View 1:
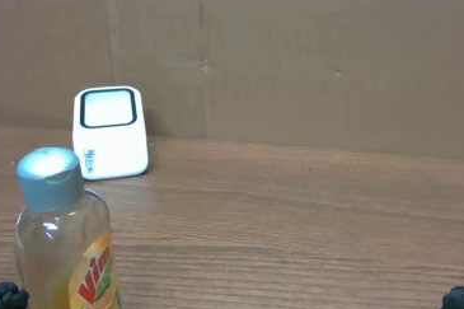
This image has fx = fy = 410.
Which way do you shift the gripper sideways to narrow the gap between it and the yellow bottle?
left
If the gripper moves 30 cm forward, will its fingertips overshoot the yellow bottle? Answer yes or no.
yes
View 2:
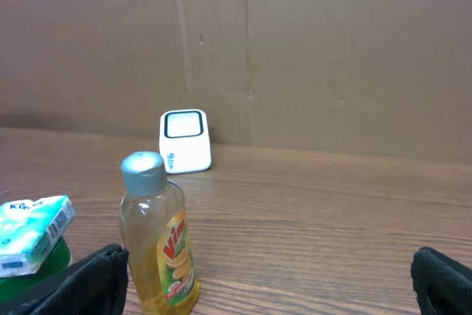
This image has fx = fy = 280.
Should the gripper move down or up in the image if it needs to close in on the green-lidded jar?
down
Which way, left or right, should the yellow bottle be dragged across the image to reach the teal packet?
left
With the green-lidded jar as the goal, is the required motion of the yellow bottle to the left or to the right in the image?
left
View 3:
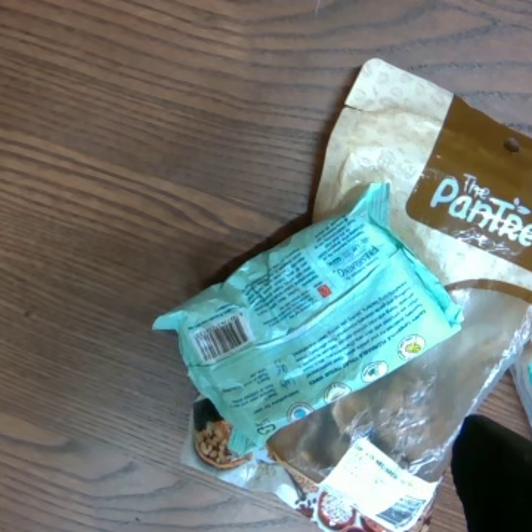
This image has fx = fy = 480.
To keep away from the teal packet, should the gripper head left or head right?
left
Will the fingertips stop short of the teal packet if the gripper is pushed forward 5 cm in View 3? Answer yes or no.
yes
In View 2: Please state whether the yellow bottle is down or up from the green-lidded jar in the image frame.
up
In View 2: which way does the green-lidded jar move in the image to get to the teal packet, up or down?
up
